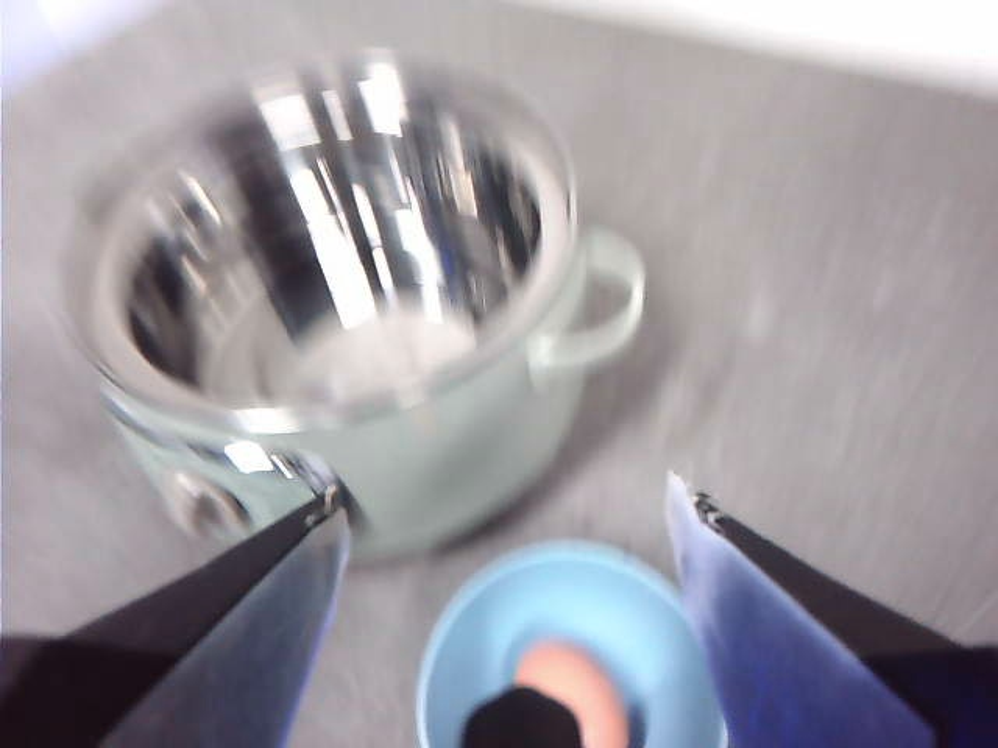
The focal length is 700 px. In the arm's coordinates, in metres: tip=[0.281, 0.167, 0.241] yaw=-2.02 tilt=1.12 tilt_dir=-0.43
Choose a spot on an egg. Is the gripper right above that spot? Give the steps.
Egg: at (571, 686)
Where the gripper would land: below the picture
Offset right in the picture ~ 0.020 m
Offset up in the picture ~ 0.032 m
Picture right, in the arm's axes = (cos(yaw), sin(yaw)) = (cos(-2.02), sin(-2.02)) = (-0.434, -0.901)
Picture up, in the arm's axes = (-sin(yaw), cos(yaw)) = (0.901, -0.434)
Move = offset right * picture right + offset up * picture up = 0.020 * (-0.434, -0.901) + 0.032 * (0.901, -0.434) = (0.020, -0.032) m
Goal = tip + move = (0.281, 0.167) + (0.020, -0.032) = (0.301, 0.135) m
Distance to move = sqrt(0.020**2 + (-0.032)**2) = 0.038 m
Lined up (within 0.02 m)? 0.038 >= 0.02, so no
